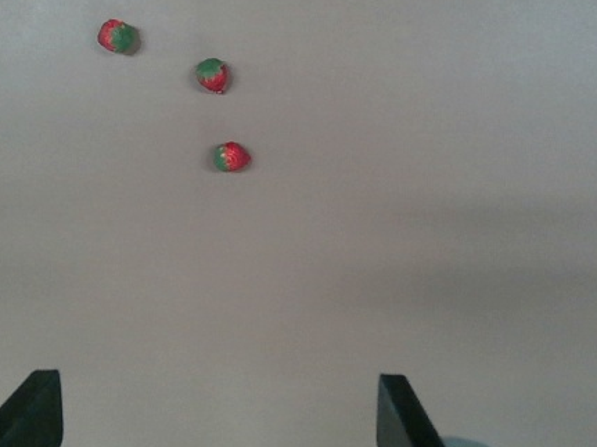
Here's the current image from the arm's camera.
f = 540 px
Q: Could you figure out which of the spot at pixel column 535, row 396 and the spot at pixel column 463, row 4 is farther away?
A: the spot at pixel column 535, row 396
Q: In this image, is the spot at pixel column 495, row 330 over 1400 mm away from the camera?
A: no
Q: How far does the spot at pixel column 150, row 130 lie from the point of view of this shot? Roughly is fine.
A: 557 mm
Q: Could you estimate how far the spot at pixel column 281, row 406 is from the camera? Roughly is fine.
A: 653 mm
